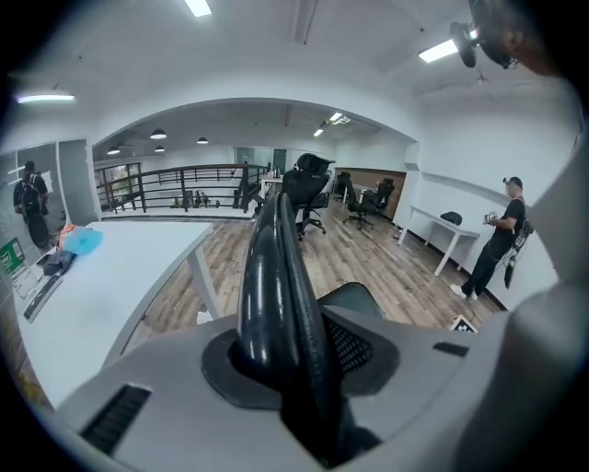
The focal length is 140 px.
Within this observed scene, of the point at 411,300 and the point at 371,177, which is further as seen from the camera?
the point at 371,177

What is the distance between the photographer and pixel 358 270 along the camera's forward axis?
1.546m

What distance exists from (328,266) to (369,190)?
3430 mm

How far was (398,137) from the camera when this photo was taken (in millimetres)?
2849

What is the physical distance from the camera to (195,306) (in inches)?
35.78

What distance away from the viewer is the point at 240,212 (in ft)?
8.908

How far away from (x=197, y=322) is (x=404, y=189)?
4.444 m

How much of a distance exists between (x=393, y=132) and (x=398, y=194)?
1652 mm

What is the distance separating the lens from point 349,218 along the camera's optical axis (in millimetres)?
3171

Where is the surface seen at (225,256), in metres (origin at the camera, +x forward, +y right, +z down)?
(1.541, -0.846, 0.226)

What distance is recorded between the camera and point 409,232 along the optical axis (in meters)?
2.984

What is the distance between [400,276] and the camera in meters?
1.502

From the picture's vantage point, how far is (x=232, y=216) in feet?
8.345

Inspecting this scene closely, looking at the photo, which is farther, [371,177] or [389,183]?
[371,177]

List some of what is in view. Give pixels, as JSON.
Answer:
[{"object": "standing person", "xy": [502, 235]}]

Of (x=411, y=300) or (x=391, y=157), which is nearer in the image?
(x=411, y=300)

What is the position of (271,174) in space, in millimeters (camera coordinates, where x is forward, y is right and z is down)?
(3420, -636, -1640)

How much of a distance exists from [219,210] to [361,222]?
312.1 cm
